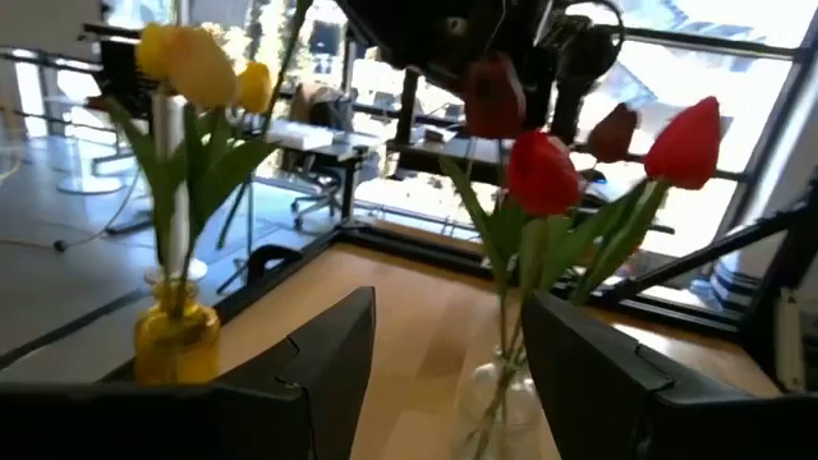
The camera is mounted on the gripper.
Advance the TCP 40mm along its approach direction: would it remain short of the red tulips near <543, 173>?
Yes
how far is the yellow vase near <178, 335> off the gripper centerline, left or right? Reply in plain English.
Approximately 204mm left.
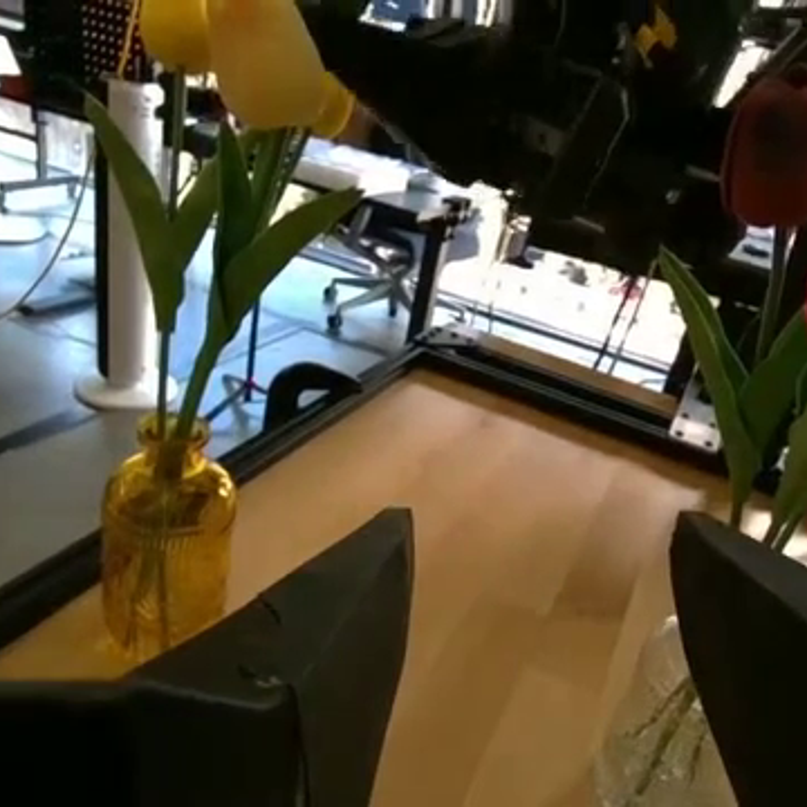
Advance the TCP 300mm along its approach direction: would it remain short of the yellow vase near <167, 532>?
No
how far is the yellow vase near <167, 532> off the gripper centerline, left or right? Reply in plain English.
Approximately 162mm left.
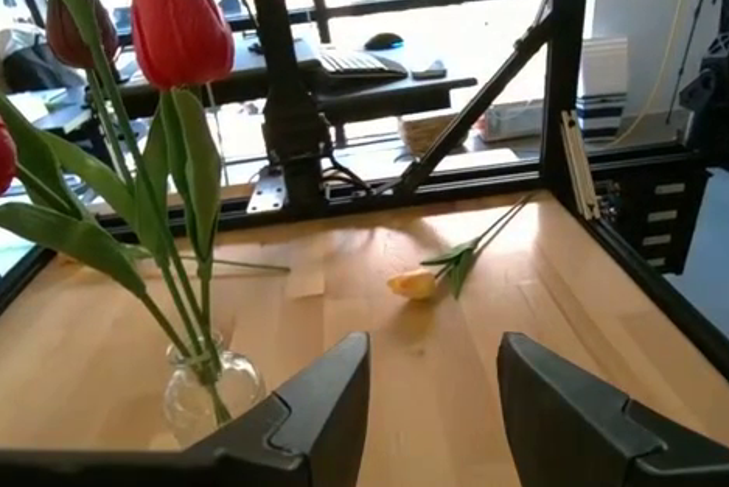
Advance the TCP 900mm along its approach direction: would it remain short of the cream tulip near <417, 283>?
No
